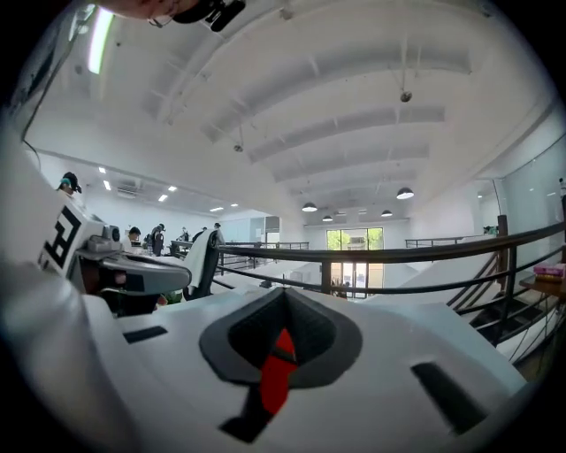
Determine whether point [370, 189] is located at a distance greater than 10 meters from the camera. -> no
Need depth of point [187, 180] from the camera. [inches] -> Estimated at 102.1 inches.
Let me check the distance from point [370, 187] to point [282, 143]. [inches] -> Around 162.0 inches.
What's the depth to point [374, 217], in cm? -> That's 609.6 centimeters.
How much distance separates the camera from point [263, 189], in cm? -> Roughly 481.2 centimeters from the viewpoint.
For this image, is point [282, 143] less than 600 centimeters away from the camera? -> yes
